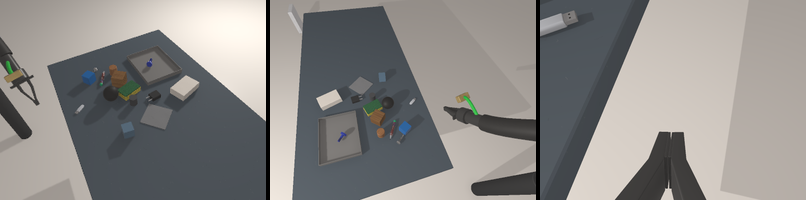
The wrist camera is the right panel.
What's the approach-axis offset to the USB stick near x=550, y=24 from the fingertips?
4 in
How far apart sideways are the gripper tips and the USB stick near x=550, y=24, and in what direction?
left by 5 in
